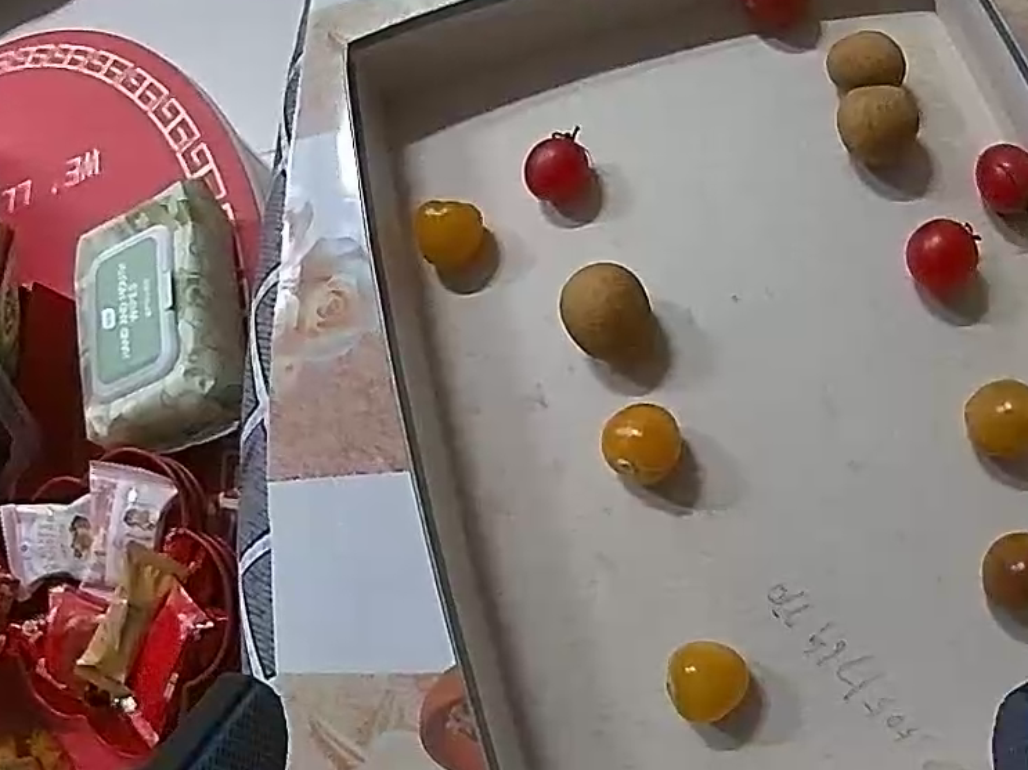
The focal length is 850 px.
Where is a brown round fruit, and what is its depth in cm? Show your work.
Location: (608, 320)
Edge pixels: (583, 267), (629, 358)
Apparent span = √((629 - 583)² + (358 - 267)²) = 102 px
Actual span ≈ 3.0 cm
Distance = focal length · actual span / apparent span = 850 · 3.0 / 102 = 25.0 cm
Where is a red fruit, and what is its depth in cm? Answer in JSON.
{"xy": [945, 250], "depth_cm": 23.6}
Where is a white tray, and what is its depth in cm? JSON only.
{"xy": [822, 543], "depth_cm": 24.0}
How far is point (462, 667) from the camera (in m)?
0.212
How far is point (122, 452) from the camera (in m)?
0.425
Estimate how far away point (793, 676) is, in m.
0.233
